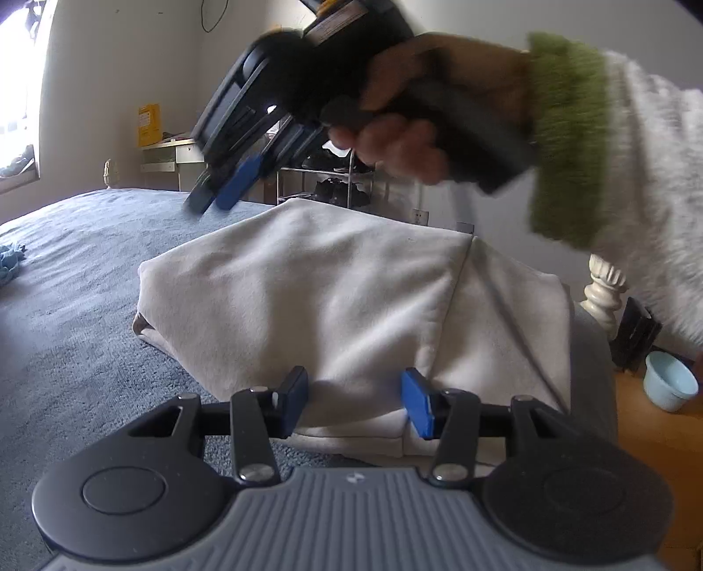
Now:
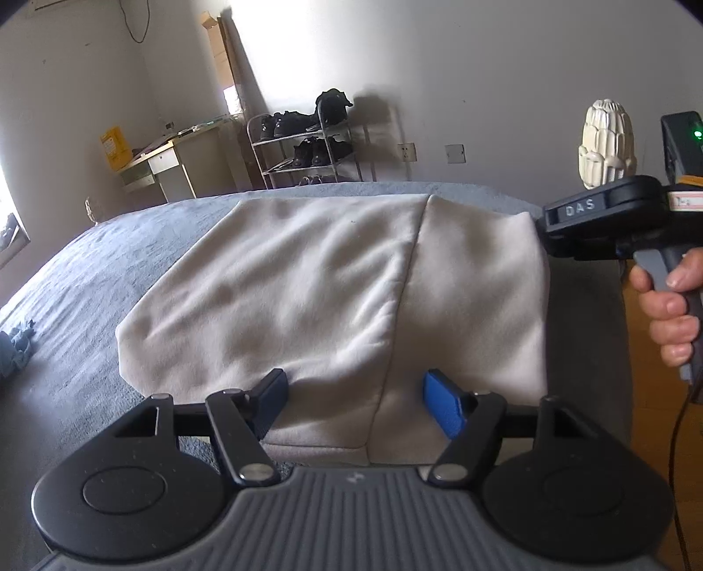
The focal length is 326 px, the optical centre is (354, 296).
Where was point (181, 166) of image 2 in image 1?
[205, 164]
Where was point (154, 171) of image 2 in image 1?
[177, 160]
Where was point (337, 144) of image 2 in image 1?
[357, 192]
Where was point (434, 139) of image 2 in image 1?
[448, 213]
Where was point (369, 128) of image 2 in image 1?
[391, 186]
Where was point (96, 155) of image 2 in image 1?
[129, 124]
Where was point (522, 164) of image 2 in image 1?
[523, 256]
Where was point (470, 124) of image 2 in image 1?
[486, 208]
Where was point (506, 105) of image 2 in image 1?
[524, 197]
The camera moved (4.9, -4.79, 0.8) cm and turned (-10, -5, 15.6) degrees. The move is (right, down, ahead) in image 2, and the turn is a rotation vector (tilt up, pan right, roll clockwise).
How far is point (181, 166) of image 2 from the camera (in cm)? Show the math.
Same point in image 1: (205, 164)
Lens distortion: too large to triangulate
Estimated depth ≈ 139.9 cm
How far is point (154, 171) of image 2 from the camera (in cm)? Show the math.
Same point in image 1: (177, 160)
Lens distortion: too large to triangulate
Estimated depth ≈ 146.6 cm
